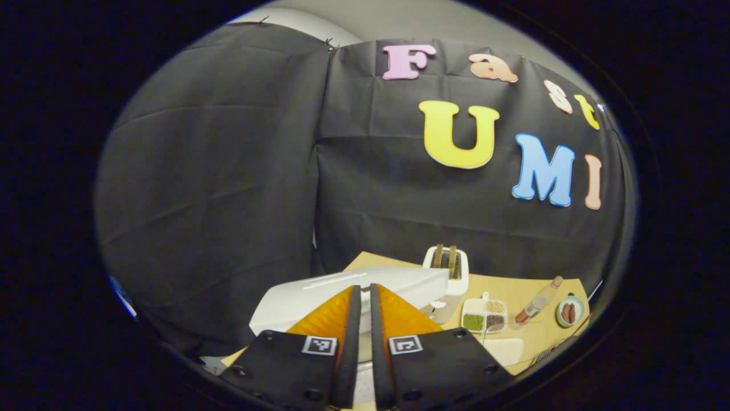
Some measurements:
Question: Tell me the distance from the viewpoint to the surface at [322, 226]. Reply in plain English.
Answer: Depth: 102.4 centimeters.

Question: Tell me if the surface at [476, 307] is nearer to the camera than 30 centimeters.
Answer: nope

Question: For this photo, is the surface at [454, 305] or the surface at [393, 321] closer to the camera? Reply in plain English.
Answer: The surface at [393, 321] is nearer.

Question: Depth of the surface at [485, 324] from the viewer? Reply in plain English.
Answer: 35.8 centimeters from the camera.

